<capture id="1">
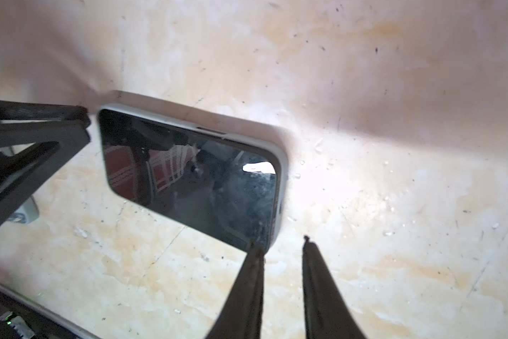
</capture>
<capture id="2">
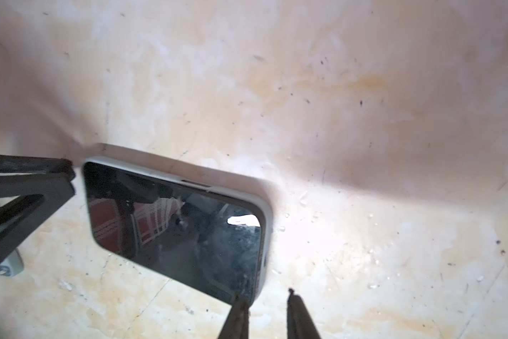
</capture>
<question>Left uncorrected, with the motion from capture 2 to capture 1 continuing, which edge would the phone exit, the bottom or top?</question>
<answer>Top</answer>
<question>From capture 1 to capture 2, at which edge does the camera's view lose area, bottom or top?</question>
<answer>Bottom</answer>
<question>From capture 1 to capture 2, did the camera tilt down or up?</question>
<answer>Up</answer>
